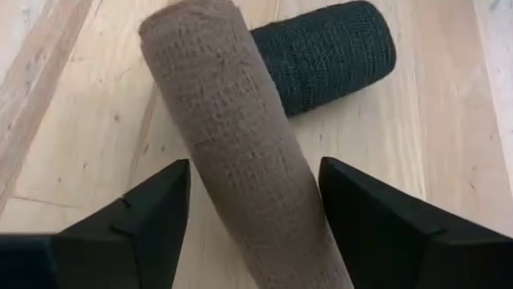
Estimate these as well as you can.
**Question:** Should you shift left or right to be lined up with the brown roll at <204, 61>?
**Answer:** left

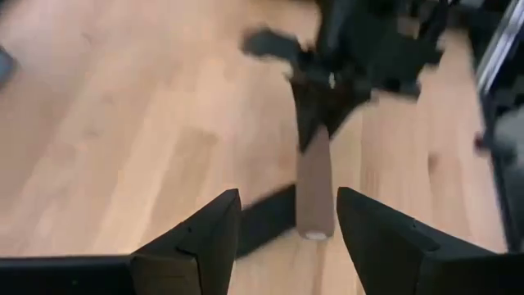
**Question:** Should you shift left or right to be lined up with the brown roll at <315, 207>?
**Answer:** right

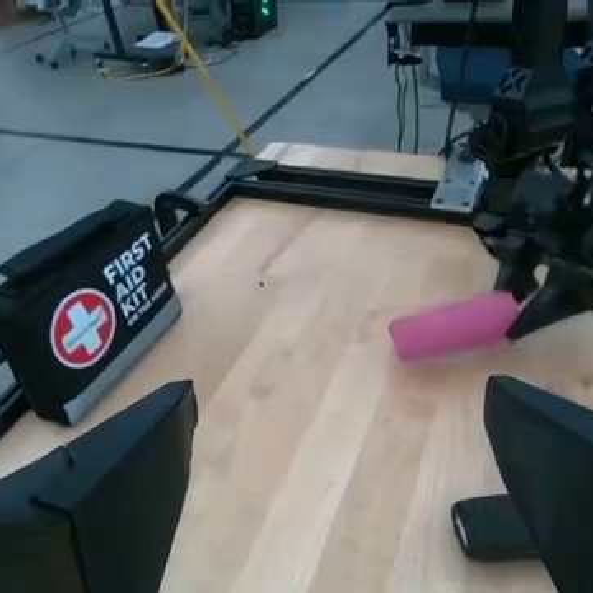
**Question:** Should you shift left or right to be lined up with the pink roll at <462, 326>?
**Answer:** right

